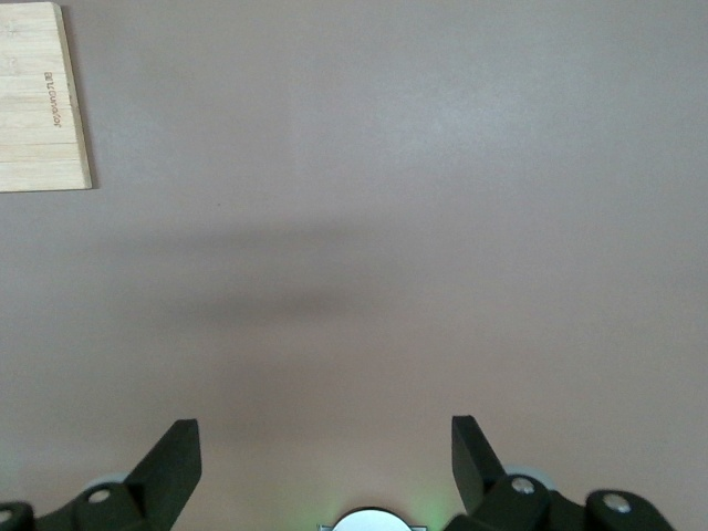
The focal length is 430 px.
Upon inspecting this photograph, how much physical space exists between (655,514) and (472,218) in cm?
53.1

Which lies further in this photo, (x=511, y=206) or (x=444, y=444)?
(x=444, y=444)

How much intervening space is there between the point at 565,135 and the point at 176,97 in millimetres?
529

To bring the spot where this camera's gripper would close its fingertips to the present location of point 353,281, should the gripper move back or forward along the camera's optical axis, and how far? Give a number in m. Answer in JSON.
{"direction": "forward", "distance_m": 0.467}

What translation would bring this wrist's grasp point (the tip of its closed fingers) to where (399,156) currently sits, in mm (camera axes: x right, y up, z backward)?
(70, 211, -421)

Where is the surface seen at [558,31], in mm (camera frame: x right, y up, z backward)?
(255, 299, -538)

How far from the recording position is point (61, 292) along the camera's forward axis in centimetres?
66.1

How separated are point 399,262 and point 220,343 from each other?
1.002 feet

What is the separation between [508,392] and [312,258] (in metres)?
0.364

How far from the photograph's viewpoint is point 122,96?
0.586m

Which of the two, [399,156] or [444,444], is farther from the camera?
[444,444]

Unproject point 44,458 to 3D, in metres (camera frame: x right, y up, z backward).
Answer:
(-0.543, -0.333, -0.738)

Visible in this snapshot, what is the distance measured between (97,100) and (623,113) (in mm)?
710

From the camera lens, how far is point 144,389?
69.5 centimetres

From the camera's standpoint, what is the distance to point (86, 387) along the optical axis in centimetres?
70.0

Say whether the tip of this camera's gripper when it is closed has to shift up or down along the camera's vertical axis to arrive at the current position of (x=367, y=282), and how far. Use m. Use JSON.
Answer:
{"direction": "up", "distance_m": 0.037}

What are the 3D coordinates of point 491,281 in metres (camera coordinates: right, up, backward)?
(0.195, -0.021, -0.620)

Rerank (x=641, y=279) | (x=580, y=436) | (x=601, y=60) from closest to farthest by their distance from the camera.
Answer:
1. (x=601, y=60)
2. (x=641, y=279)
3. (x=580, y=436)

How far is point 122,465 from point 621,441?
2.713ft

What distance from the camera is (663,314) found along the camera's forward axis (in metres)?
0.616

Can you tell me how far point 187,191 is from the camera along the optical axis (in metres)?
0.613

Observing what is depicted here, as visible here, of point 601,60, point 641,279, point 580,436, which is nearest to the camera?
point 601,60

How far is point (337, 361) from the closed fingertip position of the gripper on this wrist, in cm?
50.7

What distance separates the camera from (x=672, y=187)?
575 mm

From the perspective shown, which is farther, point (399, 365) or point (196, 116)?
point (399, 365)

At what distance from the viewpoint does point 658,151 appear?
56.5 cm

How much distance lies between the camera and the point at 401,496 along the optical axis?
715 millimetres
